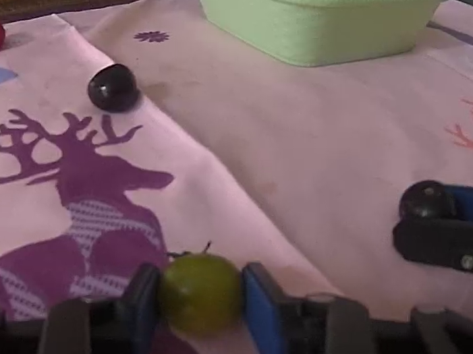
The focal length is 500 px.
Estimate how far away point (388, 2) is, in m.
0.310
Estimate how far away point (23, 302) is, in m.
0.157
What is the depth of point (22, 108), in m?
0.262
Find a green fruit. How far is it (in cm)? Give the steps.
Position in the image: (200, 296)
Edges: (197, 252), (204, 337)
Apparent size = √((204 - 197)² + (337 - 252)²) = 85 px
Physical size ≈ 2.6 cm
Distance from the camera = focal length · physical size / apparent size = 500 · 2.6 / 85 = 15.3 cm
